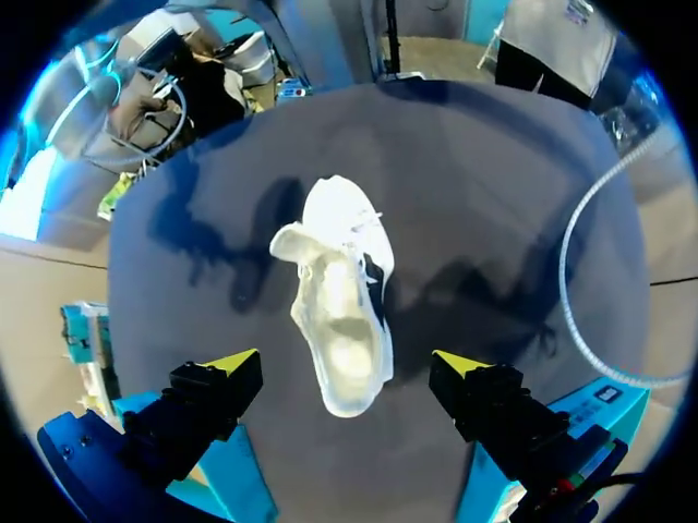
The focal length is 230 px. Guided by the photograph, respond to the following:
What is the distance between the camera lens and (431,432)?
0.877 feet

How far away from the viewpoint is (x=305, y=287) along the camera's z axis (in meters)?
0.22

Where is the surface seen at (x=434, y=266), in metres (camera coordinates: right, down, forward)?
(0.119, -0.001, 0.298)

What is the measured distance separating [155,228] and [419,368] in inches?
25.54

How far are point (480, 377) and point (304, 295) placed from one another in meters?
0.17

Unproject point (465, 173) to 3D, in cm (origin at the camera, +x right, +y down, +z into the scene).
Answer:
(18.3, -14.4, 30.2)

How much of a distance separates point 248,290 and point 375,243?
0.725 ft

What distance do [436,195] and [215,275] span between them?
0.39 meters

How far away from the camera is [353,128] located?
1.140ft

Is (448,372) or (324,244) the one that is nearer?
(448,372)

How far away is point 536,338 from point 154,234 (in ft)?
2.68

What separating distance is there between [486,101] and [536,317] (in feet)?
1.34

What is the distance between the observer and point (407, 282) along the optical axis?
0.30m

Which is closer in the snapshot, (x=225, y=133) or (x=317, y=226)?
(x=317, y=226)

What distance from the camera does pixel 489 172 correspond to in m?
0.29

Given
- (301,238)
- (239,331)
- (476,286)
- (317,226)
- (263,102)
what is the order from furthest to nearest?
1. (263,102)
2. (239,331)
3. (476,286)
4. (317,226)
5. (301,238)

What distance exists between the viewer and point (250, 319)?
13.55 inches

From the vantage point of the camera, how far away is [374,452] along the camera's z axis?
0.28 m

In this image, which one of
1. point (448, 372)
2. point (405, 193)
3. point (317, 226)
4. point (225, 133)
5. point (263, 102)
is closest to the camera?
point (448, 372)

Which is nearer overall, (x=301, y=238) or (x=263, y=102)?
(x=301, y=238)

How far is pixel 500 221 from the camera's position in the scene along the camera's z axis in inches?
11.18

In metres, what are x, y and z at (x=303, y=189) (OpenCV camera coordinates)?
(-0.069, -0.125, 0.351)

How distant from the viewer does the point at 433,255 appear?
30.0 cm
